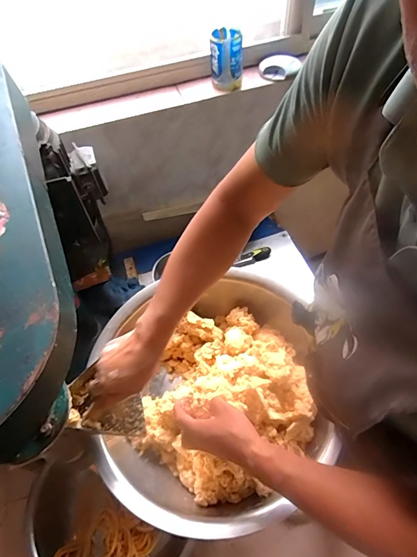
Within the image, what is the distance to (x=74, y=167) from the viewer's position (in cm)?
79.7

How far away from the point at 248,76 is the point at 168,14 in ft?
0.870

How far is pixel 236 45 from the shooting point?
904 mm

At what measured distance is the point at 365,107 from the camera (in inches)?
11.17

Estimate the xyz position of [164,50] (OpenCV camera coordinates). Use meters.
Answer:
(-0.127, -0.662, 1.039)

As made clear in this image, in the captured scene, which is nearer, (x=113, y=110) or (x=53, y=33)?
(x=53, y=33)

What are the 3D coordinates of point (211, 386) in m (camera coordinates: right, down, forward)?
(0.004, 0.193, 0.639)

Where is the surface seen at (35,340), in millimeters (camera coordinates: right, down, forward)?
(-171, 61, 354)

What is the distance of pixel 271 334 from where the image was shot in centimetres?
75.5

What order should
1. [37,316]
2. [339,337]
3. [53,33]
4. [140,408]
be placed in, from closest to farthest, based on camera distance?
[37,316] → [339,337] → [140,408] → [53,33]

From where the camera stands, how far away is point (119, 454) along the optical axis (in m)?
0.653

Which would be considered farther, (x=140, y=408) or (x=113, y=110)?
(x=113, y=110)

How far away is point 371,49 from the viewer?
0.896 ft

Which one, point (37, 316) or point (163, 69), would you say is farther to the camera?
point (163, 69)

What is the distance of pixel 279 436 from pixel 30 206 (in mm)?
523

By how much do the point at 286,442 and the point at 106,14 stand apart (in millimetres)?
989

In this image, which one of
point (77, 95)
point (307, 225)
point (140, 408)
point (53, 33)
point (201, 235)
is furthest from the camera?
point (307, 225)

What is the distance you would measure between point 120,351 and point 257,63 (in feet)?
3.050

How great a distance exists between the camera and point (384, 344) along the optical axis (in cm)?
33.0

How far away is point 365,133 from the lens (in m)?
0.291

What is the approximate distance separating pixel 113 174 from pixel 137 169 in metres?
0.072

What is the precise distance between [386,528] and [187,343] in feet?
1.595

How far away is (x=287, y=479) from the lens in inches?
16.70
